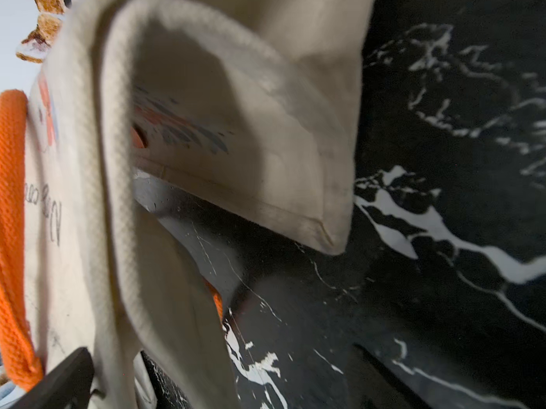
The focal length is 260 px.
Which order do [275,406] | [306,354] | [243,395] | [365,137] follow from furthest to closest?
[243,395]
[275,406]
[306,354]
[365,137]

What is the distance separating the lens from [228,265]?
186 mm

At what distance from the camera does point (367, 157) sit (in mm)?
113

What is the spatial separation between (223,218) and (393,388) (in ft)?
0.42

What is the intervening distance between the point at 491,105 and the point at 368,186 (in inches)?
1.60

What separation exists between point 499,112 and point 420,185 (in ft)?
0.09

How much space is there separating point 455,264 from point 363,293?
0.04m

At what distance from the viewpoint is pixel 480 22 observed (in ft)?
0.29

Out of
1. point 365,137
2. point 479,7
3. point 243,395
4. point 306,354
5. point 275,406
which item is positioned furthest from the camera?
point 243,395

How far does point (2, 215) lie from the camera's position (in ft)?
0.40

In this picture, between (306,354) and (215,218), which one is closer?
(306,354)

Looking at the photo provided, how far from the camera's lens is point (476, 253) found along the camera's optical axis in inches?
3.76

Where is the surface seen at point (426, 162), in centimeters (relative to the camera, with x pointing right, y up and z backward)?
(5.1, 1.4, -10.0)

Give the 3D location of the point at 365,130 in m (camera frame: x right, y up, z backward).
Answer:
(0.035, 0.027, -0.112)

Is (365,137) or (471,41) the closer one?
(471,41)

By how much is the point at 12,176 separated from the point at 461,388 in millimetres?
225

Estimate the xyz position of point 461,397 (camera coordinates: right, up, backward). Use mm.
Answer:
(62, -61, -104)

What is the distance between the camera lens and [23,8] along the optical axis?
13.98 inches

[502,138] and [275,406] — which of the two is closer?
[502,138]

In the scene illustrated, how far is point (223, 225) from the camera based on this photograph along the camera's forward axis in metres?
0.18

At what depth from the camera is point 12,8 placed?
0.35 m

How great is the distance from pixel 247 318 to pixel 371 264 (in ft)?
0.32

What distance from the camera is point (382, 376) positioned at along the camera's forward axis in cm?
8.4
